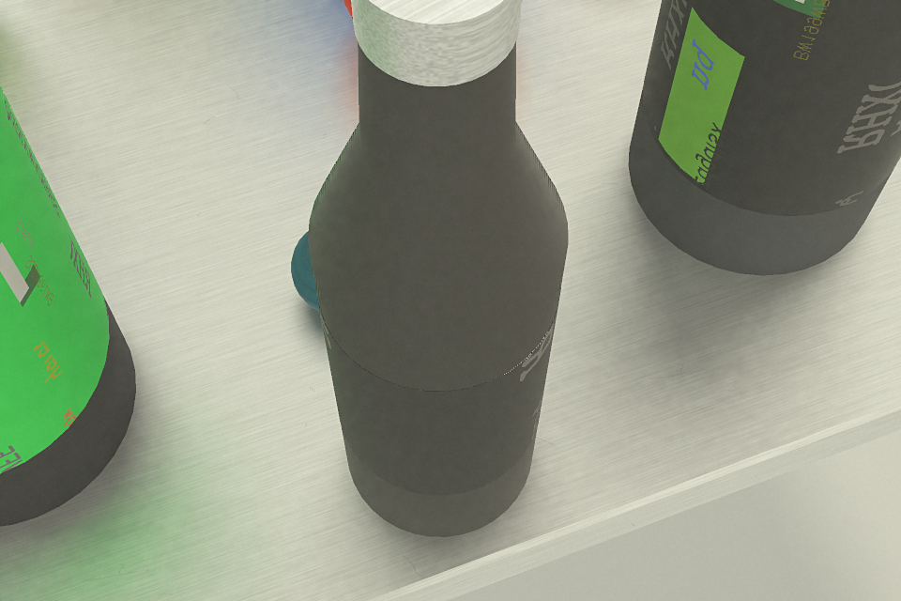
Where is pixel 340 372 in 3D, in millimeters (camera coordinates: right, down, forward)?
(-28, 18, 335)

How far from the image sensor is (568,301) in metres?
0.45

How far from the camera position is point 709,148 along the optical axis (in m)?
0.41

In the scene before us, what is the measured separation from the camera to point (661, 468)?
42.6 cm

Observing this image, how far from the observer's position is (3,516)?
0.41 meters

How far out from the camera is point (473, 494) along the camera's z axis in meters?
0.38

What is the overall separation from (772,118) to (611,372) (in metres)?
0.10

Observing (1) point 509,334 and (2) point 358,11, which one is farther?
(1) point 509,334

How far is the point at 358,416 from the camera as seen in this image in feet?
1.15

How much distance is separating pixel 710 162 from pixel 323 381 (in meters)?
0.14

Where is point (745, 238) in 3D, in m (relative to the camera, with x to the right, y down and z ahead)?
(0.097, -0.021, 0.438)

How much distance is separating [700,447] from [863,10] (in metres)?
0.15

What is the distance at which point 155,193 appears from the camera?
47.2 centimetres

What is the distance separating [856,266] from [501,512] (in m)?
0.15

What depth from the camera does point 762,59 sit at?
362 mm

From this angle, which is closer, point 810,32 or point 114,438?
point 810,32

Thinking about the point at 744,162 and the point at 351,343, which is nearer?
the point at 351,343
